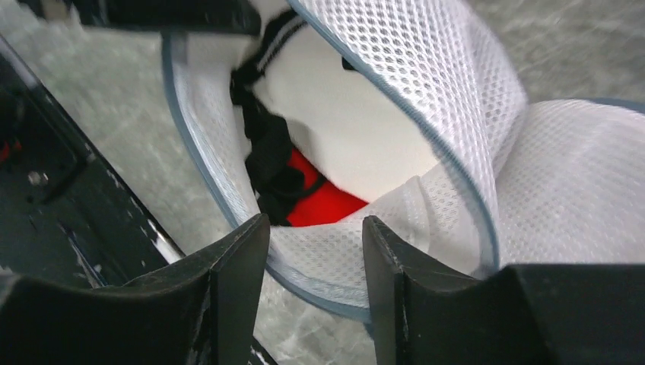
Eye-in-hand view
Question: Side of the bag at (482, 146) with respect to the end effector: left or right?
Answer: right

